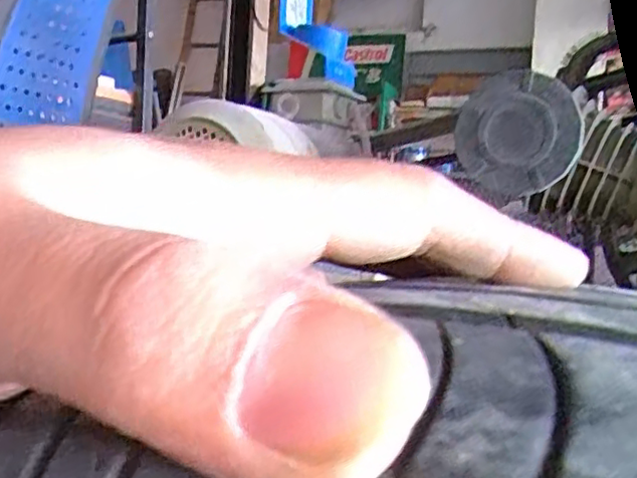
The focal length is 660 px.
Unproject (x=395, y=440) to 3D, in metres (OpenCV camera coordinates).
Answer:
(0.008, 0.020, 0.065)

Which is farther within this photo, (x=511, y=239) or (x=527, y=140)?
(x=527, y=140)

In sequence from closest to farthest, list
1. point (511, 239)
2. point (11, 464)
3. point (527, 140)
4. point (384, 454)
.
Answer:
point (384, 454), point (11, 464), point (511, 239), point (527, 140)

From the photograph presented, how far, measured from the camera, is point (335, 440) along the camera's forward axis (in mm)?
63

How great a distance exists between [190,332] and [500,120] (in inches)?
25.95

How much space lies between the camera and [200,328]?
0.067 metres

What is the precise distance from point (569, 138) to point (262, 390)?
25.45 inches

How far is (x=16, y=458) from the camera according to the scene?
8.6 centimetres

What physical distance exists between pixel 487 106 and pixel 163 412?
66.0 centimetres

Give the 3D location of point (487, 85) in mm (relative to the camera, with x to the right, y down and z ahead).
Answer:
(178, -161, 693)

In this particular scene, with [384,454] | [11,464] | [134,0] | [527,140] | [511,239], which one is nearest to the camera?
[384,454]

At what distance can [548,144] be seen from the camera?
658 mm

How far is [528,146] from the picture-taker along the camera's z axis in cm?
67.3

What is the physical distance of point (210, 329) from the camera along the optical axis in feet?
0.219

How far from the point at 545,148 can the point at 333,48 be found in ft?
1.460

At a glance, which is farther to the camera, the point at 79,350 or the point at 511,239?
the point at 511,239

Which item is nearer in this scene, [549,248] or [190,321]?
[190,321]

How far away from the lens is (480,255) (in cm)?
14.6

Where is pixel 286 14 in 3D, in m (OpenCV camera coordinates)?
(-0.048, -0.339, 0.996)

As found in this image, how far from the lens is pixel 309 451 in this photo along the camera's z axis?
0.064 metres

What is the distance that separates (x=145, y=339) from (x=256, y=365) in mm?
11

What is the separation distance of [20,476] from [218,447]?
0.034m

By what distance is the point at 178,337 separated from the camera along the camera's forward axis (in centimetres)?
6.6
